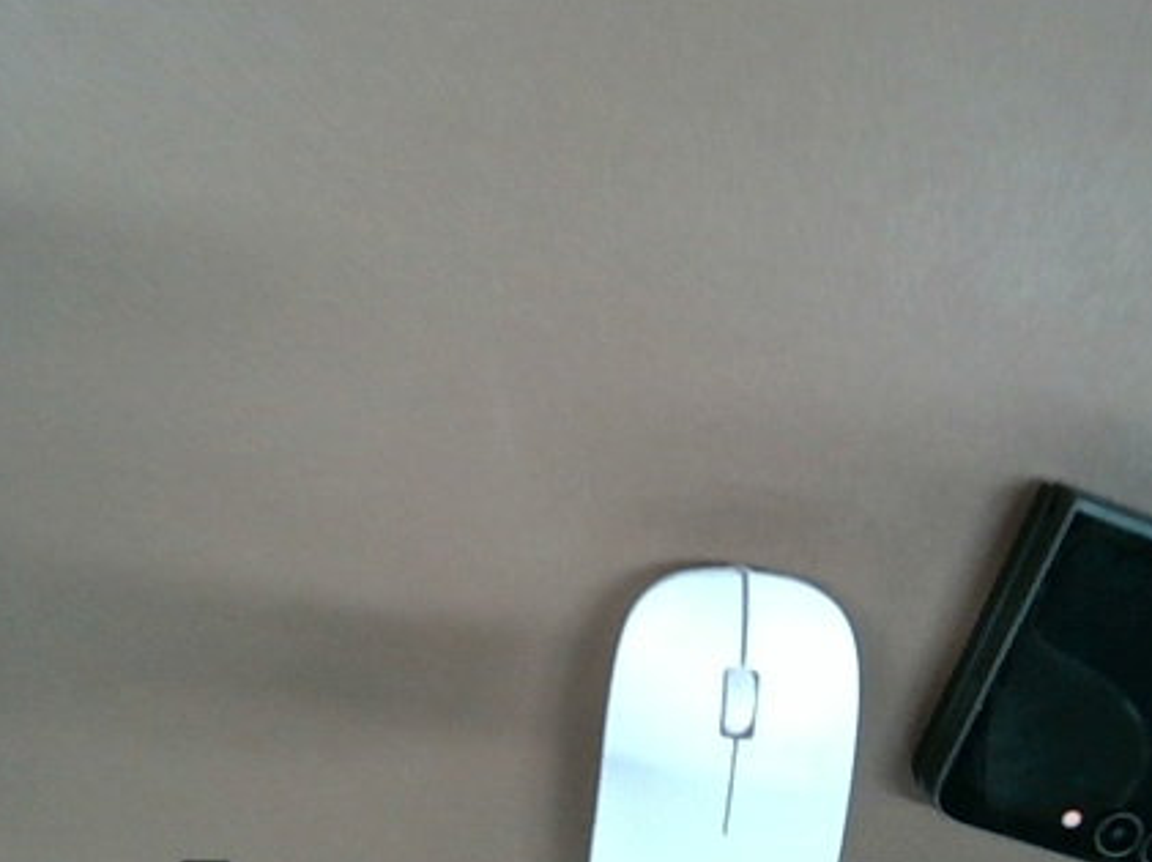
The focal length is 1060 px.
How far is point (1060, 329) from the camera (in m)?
0.239
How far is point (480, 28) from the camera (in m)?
0.216
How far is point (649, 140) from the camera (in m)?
0.223
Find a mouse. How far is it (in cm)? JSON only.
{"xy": [731, 688], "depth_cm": 23.2}
